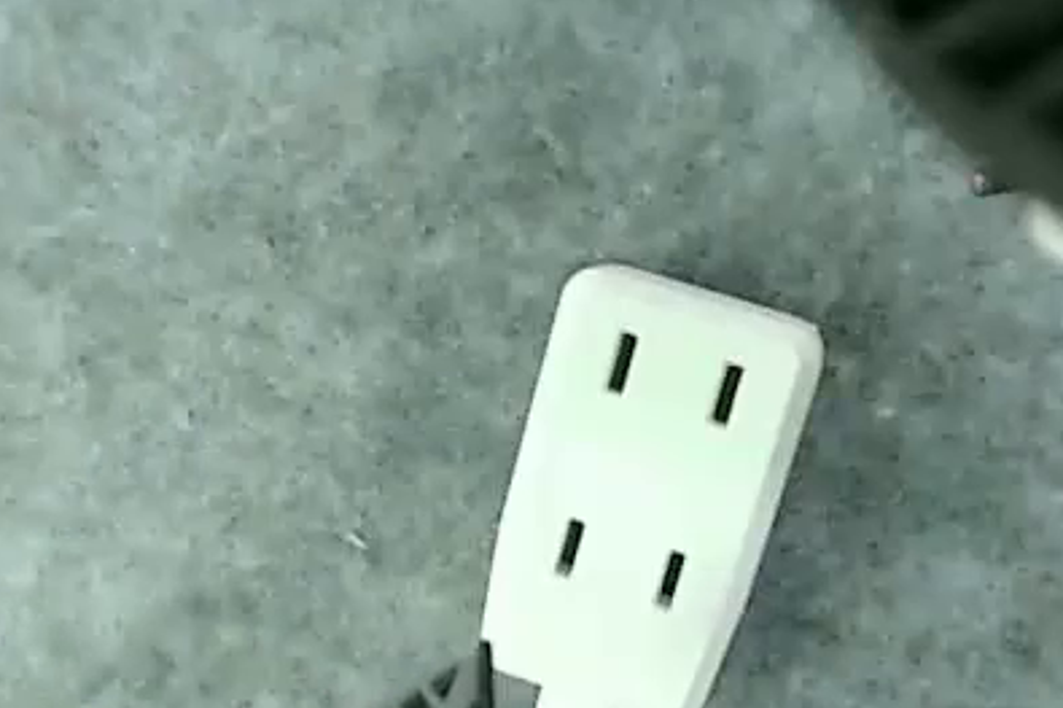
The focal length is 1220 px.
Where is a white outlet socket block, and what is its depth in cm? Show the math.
Location: (674, 391)
Edges: (513, 477), (761, 550)
Size in the image = √((761 − 513)² + (550 − 477)²) = 259 px
Actual size ≈ 2.7 cm
Depth = focal length × actual size / size in the image = 1220 × 2.7 / 259 = 12.7 cm
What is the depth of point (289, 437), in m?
0.146
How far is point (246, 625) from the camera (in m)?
0.148
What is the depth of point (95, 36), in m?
0.141
